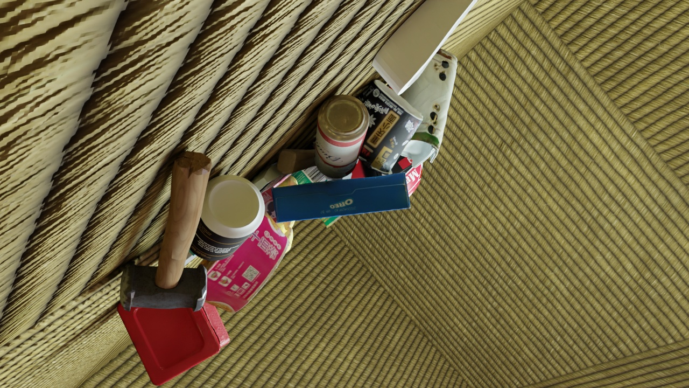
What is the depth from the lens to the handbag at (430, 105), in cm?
94.4
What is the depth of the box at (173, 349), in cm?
86.4
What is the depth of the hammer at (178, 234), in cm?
49.6
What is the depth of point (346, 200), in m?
0.785
